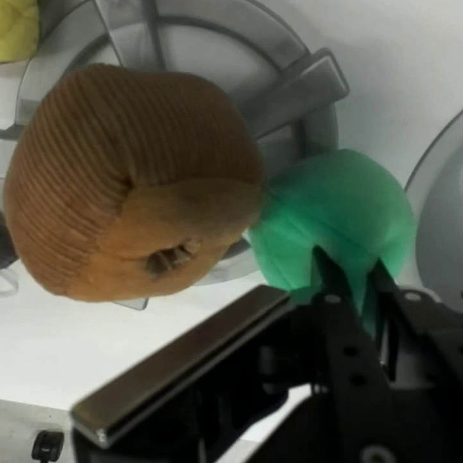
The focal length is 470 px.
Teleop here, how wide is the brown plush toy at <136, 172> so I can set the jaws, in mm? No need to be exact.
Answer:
About 73 millimeters across.
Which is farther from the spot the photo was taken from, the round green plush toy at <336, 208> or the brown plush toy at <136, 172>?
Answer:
The round green plush toy is more distant.
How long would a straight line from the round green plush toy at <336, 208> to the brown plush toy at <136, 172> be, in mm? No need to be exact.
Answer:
67 millimeters or so.
